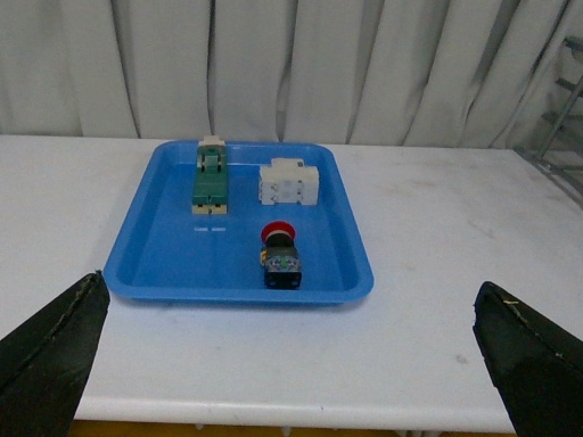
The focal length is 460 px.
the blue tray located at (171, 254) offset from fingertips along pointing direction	13.0 in
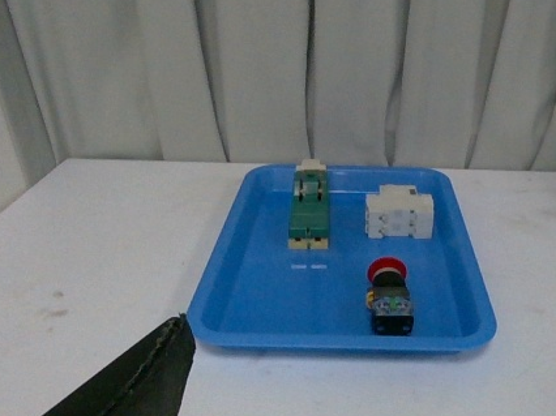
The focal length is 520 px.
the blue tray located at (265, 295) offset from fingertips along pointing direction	12.9 in
